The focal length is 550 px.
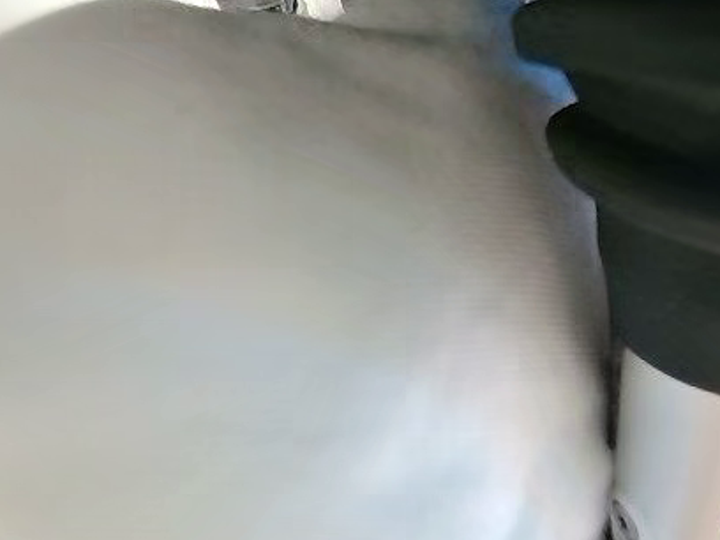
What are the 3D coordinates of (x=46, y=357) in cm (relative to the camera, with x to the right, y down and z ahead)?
(-5.5, 1.5, 10.5)

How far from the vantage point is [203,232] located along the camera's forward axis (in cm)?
10.5

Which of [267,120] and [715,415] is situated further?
[267,120]

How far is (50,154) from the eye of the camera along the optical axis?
0.108 metres

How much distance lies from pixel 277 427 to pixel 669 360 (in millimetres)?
69

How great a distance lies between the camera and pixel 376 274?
0.332 ft

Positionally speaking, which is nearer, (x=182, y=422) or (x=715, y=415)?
(x=715, y=415)

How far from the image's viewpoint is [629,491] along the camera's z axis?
3.74 inches

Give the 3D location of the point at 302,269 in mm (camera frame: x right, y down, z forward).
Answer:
(-10, 0, 103)

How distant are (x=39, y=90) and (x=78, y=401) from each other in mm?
56

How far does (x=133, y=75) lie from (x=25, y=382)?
5.9 cm

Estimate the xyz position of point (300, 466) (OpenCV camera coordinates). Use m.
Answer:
(-0.011, 0.038, 0.110)

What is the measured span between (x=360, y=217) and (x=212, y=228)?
27mm

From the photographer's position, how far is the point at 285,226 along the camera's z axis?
0.104 m

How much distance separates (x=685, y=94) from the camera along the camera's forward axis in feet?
0.199

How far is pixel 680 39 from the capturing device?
0.059 metres

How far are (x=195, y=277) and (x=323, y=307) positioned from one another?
0.024m

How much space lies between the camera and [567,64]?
2.88 inches

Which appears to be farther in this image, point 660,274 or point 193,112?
point 193,112

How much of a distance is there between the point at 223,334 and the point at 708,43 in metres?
0.085

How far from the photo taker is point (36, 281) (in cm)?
10.6
